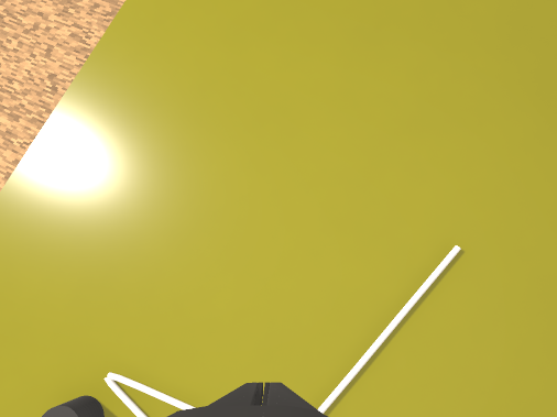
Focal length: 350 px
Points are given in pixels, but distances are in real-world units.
The straight-line distance between point (549, 283) and point (58, 398) is 35 centimeters.
From the lens, point (62, 282) is about 28 centimeters away.
In camera coordinates, point (122, 385) has a depth of 25 centimeters.
The distance from the camera to point (58, 386) is 26 centimeters.
distance from point (122, 385) to point (13, 89) is roughly 156 centimeters
Measured point to point, point (428, 172) and point (62, 282) are 29 centimeters apart.
Seen from the camera, point (13, 89) lies at a depth of 137 centimeters.
